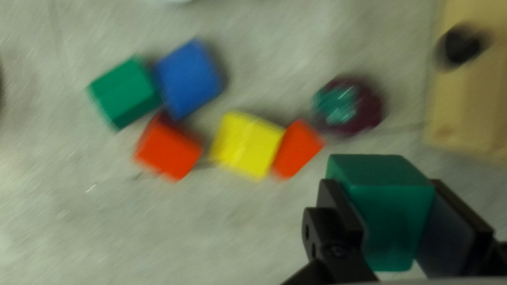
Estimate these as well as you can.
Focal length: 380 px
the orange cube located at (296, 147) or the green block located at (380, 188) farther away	The orange cube.
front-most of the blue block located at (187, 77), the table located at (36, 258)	The blue block.
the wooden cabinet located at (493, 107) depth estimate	0.300 m.
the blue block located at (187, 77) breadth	0.046 m.
